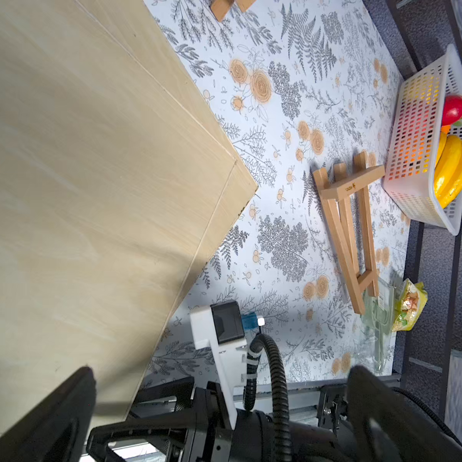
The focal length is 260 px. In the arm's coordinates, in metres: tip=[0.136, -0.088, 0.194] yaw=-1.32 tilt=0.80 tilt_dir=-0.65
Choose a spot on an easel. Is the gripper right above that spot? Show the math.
Easel: at (336, 193)
Going straight down, the gripper lands at: (97, 290)
Error right in the picture: about 0.334 m
Error up in the picture: about 0.100 m
Picture right, in the arm's axes = (cos(yaw), sin(yaw)) = (cos(-1.32), sin(-1.32)) = (0.248, -0.969)
Picture up, in the arm's axes = (-sin(yaw), cos(yaw)) = (0.969, 0.248)
Move = error right * picture right + error up * picture up = 0.334 * (0.248, -0.969) + 0.100 * (0.969, 0.248) = (0.180, -0.299) m
Goal = tip + move = (0.136, -0.088) + (0.180, -0.299) = (0.316, -0.387) m
Distance to move = sqrt(0.180^2 + (-0.299)^2) = 0.349 m
Lined up (within 0.02 m)? 0.349 >= 0.02, so no
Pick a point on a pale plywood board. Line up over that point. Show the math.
Pale plywood board: at (44, 196)
Going straight down, the gripper lands at: (97, 290)
Error right in the picture: about -0.039 m
Error up in the picture: about 0.075 m
Picture right, in the arm's axes = (cos(yaw), sin(yaw)) = (cos(-1.32), sin(-1.32)) = (0.248, -0.969)
Picture up, in the arm's axes = (-sin(yaw), cos(yaw)) = (0.969, 0.248)
Move = error right * picture right + error up * picture up = -0.039 * (0.248, -0.969) + 0.075 * (0.969, 0.248) = (0.063, 0.056) m
Goal = tip + move = (0.136, -0.088) + (0.063, 0.056) = (0.199, -0.032) m
Distance to move = sqrt(0.063^2 + 0.056^2) = 0.084 m
Lined up before moving (within 0.02 m)? 0.084 >= 0.02, so no
